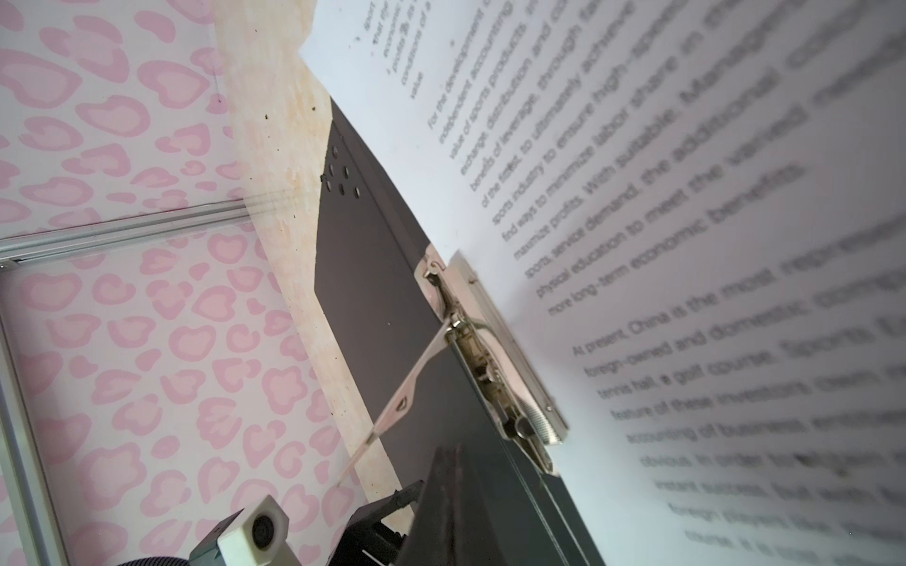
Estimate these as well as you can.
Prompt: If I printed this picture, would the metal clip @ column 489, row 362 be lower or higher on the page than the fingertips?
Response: higher

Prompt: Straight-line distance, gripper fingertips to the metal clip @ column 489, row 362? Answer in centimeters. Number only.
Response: 3.9

